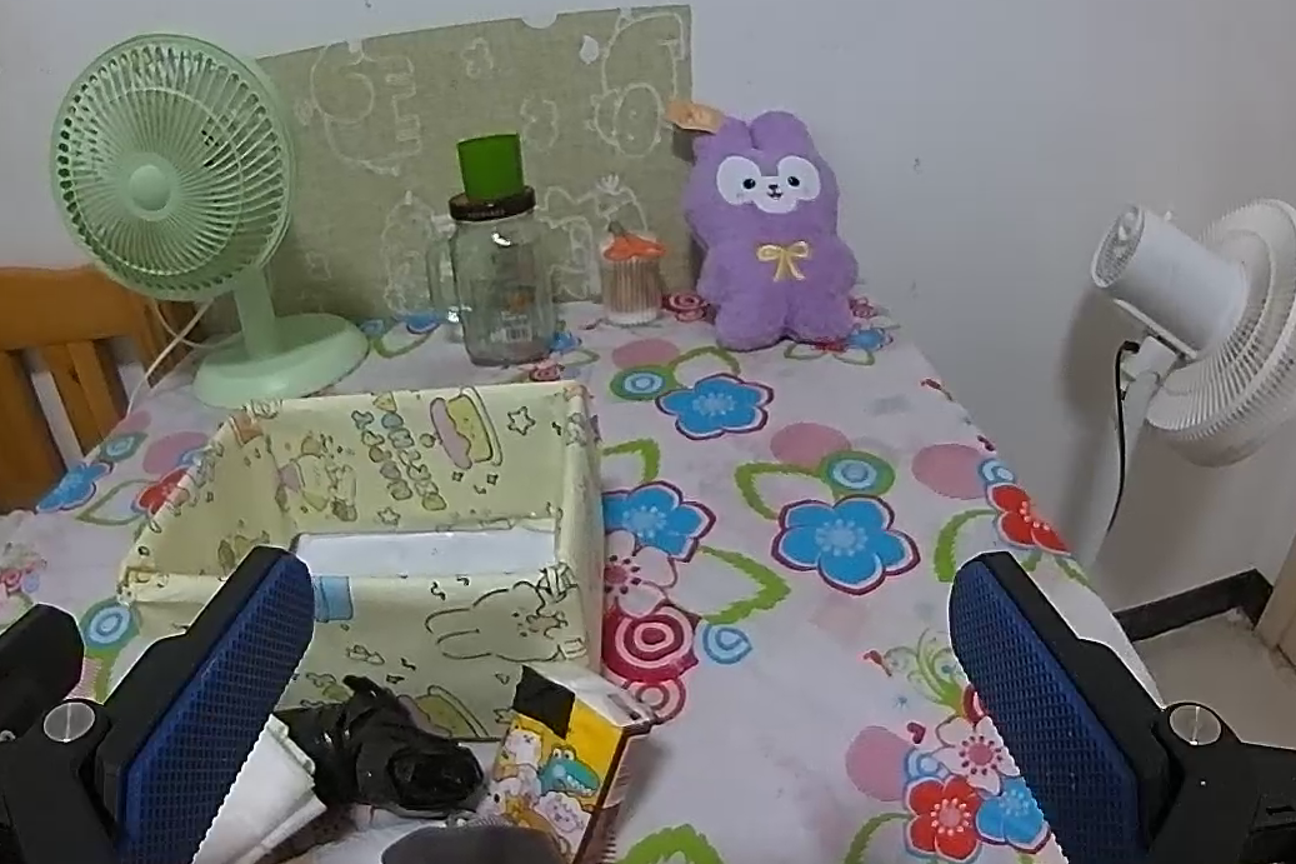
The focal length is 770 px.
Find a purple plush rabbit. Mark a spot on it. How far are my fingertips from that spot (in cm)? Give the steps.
Where the fingertips would meet: at (636, 550), depth ≈ 12.9 cm
Purple plush rabbit: at (777, 274), depth ≈ 61.8 cm
Forward = object depth − fingertip depth = 61.8 − 12.9 = 48.9 cm
Right of the fingertips ≈ 11.9 cm
Down from the fingertips ≈ -8.8 cm
Total distance = √(forward² + right² + down²) = √(48.9² + 11.9² + (-8.8)²) = 51.1 cm
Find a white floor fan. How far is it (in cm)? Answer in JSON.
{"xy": [1244, 301], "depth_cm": 57.6}
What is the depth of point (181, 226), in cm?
50.2
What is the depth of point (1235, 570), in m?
1.02
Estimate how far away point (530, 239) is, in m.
0.62
